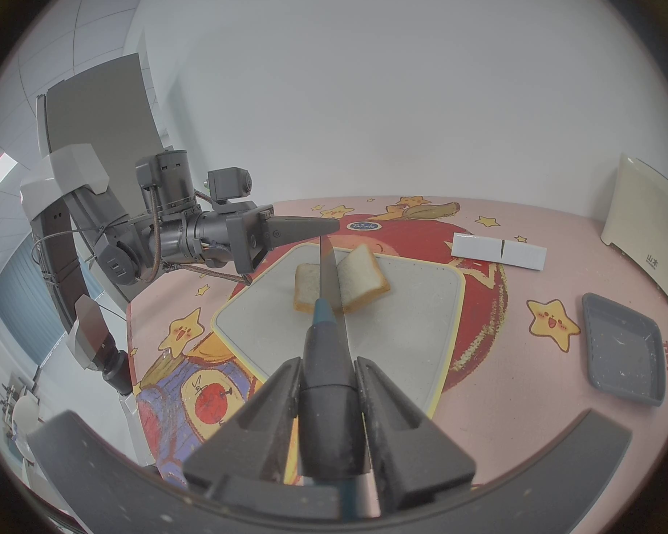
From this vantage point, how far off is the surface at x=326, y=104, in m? 0.341 meters.
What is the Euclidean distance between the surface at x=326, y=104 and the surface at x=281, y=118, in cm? 14.7 centimeters.
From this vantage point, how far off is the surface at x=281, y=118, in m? 0.412 meters.
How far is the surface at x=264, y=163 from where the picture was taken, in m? 0.536 meters.
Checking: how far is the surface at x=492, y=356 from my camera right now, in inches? 4.1 inches.
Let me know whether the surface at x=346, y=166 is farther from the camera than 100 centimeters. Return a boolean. False
